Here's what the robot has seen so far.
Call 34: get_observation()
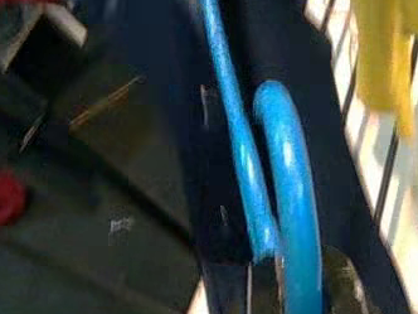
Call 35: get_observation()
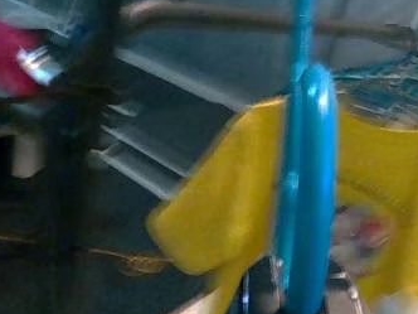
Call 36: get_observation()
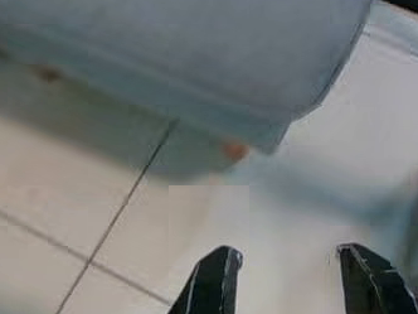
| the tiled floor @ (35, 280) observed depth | 76 centimetres |
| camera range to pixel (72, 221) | 80 centimetres |
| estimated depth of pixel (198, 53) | 48 centimetres |
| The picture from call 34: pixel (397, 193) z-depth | 98 centimetres |
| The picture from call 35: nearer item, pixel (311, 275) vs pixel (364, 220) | Pixel (311, 275) |
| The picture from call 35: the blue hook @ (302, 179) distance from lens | 8 centimetres |
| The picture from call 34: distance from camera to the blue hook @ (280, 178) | 9 centimetres |
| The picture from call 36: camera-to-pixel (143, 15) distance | 49 centimetres |
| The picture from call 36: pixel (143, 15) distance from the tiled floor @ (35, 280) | 46 centimetres |
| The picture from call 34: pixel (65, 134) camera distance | 24 centimetres |
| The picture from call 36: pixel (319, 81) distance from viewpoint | 48 centimetres |
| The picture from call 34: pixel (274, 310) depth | 8 centimetres |
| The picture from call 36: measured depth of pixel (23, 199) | 81 centimetres |
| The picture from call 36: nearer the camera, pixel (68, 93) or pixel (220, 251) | Pixel (220, 251) |
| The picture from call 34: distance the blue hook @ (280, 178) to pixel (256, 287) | 2 centimetres |
